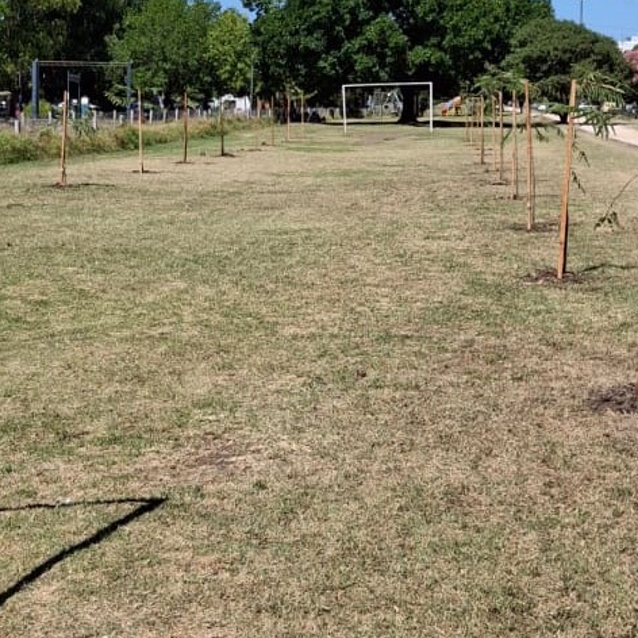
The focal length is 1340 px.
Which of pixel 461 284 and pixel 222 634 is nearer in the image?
pixel 222 634

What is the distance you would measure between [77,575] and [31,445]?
2.04 m

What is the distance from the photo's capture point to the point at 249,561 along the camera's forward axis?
5.19 meters

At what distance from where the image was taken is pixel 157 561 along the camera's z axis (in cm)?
520

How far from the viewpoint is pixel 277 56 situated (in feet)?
200

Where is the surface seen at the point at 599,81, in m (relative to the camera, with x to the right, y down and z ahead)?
(1.98, -1.67, 9.54)

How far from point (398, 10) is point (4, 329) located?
52.2 metres

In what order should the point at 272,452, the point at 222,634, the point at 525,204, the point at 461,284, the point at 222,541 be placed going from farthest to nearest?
1. the point at 525,204
2. the point at 461,284
3. the point at 272,452
4. the point at 222,541
5. the point at 222,634

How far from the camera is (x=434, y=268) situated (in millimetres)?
13568

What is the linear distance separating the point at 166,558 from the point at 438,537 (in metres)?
1.11

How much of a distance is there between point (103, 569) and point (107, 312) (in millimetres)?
6164

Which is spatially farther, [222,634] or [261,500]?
[261,500]

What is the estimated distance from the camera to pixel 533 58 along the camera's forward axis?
3058 inches

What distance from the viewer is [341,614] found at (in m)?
4.64

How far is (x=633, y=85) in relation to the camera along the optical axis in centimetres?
827

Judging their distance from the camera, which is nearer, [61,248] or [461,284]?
[461,284]

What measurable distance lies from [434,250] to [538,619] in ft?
34.7

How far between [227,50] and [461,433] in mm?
70459

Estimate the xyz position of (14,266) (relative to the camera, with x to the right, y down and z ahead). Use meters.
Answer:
(-3.13, -0.53, 13.75)

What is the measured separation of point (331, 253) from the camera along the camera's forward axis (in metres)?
14.8

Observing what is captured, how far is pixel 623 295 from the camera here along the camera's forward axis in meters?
11.6

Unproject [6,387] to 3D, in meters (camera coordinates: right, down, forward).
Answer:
(-1.97, 0.43, 8.41)

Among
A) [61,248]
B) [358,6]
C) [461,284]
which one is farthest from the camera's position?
[358,6]
